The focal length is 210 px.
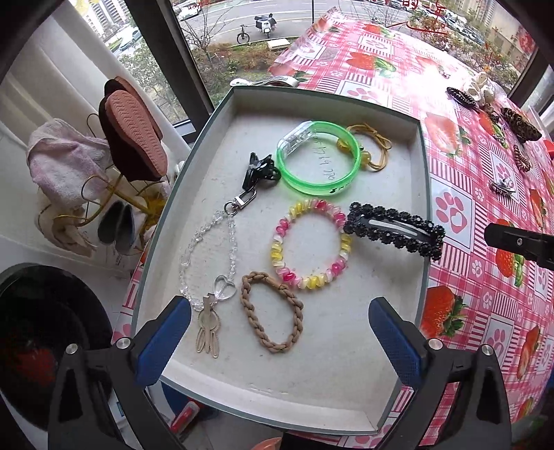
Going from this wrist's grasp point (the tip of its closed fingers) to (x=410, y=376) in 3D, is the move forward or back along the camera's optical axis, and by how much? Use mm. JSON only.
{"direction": "back", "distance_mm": 72}

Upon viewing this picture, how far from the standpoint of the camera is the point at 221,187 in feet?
0.639

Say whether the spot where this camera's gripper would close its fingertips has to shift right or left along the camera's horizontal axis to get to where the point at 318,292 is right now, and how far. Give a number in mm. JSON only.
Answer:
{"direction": "right", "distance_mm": 31}

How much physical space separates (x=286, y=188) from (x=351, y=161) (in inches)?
2.76

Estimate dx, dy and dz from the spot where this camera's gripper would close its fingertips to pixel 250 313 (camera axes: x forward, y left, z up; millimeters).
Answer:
(28, 22, -25)

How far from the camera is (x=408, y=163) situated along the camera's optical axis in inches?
7.35

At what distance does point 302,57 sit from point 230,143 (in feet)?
0.729

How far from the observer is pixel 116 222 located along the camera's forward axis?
54.1 centimetres

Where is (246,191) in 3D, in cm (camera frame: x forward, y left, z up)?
(18.4, 2.9, 4.0)

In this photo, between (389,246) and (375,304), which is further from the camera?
(389,246)

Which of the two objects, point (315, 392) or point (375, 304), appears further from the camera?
point (315, 392)

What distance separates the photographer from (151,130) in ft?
1.172

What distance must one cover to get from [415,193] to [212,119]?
8.29 inches

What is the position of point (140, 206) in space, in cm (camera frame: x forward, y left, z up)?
(59.9, 46.2, 9.9)

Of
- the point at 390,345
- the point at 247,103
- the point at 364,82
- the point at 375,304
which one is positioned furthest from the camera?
the point at 364,82

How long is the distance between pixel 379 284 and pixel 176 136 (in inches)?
26.70

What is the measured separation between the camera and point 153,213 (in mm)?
663

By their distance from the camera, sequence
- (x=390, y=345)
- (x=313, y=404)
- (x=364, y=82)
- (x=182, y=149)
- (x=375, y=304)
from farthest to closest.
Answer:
(x=182, y=149) > (x=364, y=82) > (x=313, y=404) > (x=375, y=304) > (x=390, y=345)

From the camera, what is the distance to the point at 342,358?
14.5 centimetres

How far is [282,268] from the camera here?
161 mm

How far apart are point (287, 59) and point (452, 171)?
0.943 ft

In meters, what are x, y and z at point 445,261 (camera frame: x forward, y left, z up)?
(0.160, -0.160, -0.024)

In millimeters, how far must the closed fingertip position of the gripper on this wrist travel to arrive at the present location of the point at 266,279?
33

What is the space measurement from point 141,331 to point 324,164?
0.191m

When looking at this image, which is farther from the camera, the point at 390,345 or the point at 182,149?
the point at 182,149

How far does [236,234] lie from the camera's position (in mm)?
179

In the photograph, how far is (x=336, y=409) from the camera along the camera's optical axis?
0.133 meters
